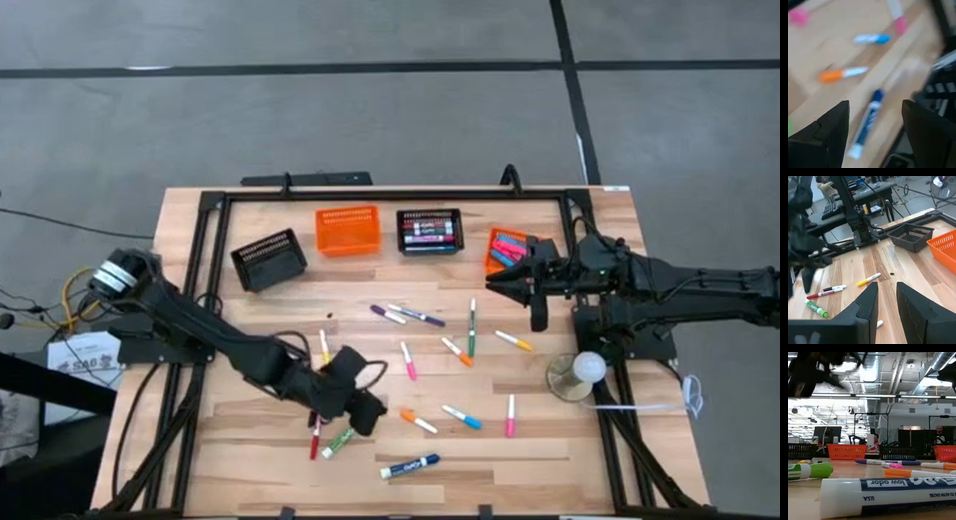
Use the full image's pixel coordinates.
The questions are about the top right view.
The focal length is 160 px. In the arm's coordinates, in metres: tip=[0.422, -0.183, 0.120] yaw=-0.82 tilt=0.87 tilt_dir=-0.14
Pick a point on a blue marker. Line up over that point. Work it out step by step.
Blue marker: at (869, 115)
Spot straight below the gripper: (801, 107)
Offset right in the picture ≈ 0.108 m
Offset up in the picture ≈ -0.015 m
Picture right, in the arm's axes = (cos(yaw), sin(yaw)) = (cos(-0.82), sin(-0.82)) = (0.682, -0.731)
Picture up, in the arm's axes = (-sin(yaw), cos(yaw)) = (0.731, 0.682)
Move = offset right * picture right + offset up * picture up = 0.108 * (0.682, -0.731) + (-0.015) * (0.731, 0.682) = (0.063, -0.089) m
Target = tip + move = (0.422, -0.183) + (0.063, -0.089) = (0.485, -0.272) m
Distance to move = sqrt(0.063^2 + (-0.089)^2) = 0.109 m
Lined up before moving (within 0.02 m)? 0.109 >= 0.02, so no
